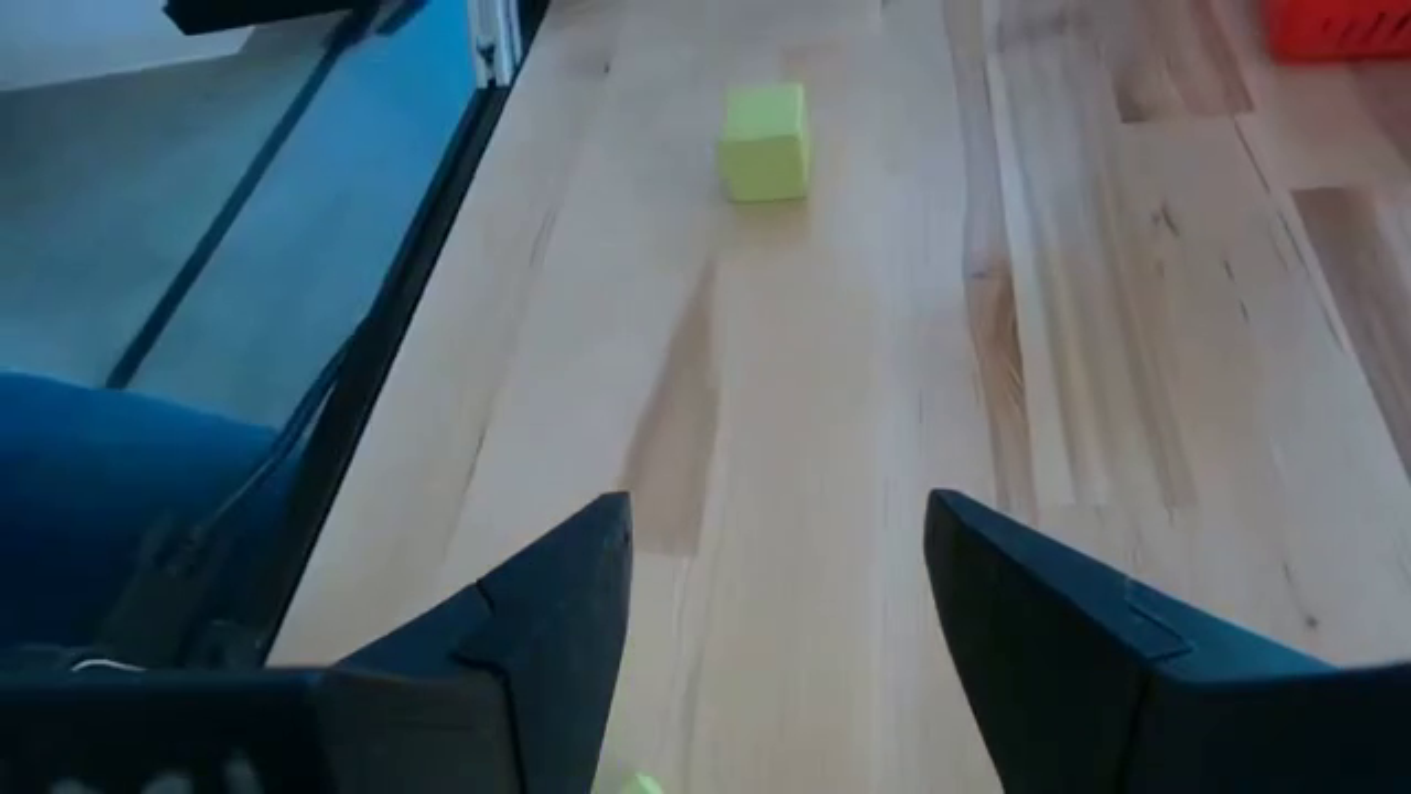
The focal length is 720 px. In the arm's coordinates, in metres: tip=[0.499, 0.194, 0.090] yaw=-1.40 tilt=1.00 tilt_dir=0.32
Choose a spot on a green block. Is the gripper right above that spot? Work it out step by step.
Green block: at (766, 137)
Going straight down, the gripper lands at: (844, 676)
Error right in the image ≈ -0.006 m
Error up in the image ≈ 0.173 m
Image right, in the arm's axes = (cos(yaw), sin(yaw)) = (cos(-1.40), sin(-1.40)) = (0.170, -0.985)
Image up, in the arm's axes = (-sin(yaw), cos(yaw)) = (0.985, 0.170)
Move = error right * image right + error up * image up = -0.006 * (0.170, -0.985) + 0.173 * (0.985, 0.170) = (0.169, 0.035) m
Target = tip + move = (0.499, 0.194) + (0.169, 0.035) = (0.668, 0.229) m
Length of the move = sqrt(0.169^2 + 0.035^2) = 0.173 m
Lined up (within 0.02 m)? 0.173 >= 0.02, so no
